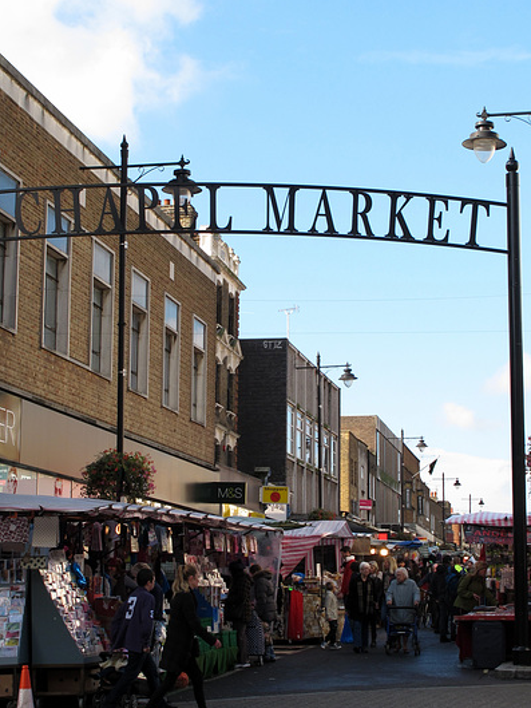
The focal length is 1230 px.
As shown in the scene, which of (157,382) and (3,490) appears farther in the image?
(157,382)

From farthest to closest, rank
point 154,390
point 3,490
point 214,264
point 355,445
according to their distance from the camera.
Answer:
1. point 355,445
2. point 214,264
3. point 154,390
4. point 3,490

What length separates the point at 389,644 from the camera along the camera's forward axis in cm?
2376

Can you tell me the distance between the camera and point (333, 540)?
98.9 feet

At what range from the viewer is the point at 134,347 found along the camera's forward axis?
3024 centimetres

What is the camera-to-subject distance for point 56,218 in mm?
17110

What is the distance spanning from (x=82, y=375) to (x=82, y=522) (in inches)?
400

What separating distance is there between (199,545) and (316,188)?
6575mm

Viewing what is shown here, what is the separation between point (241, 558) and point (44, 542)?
795cm

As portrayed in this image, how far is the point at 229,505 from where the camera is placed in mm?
38711

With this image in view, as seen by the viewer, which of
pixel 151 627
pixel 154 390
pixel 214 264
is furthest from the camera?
pixel 214 264

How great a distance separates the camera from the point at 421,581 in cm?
3614

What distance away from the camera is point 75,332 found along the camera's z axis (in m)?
25.8

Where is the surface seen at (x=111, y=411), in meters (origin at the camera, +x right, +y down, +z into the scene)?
(-3.47, 1.30, 27.74)

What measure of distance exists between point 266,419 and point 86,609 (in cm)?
3903

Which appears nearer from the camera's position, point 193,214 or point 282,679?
point 282,679

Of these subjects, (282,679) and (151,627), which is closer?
(151,627)

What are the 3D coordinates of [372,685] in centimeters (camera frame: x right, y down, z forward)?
(146, 453, 1680)

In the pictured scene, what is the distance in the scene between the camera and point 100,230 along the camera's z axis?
16.5 meters

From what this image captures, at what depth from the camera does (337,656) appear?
76.7 feet

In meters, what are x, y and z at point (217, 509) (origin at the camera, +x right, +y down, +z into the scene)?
(-1.46, 4.69, 37.18)

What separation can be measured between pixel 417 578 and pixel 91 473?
778 inches

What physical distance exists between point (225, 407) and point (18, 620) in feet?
97.2
